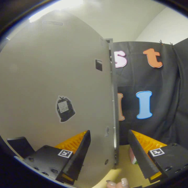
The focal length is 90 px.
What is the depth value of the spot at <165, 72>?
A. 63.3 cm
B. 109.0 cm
A.
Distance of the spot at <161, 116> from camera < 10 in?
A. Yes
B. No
B.
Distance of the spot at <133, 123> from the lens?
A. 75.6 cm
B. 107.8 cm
A.
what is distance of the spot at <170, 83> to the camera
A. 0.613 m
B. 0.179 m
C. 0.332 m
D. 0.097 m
A.
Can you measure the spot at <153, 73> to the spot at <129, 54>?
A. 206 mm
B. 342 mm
B.
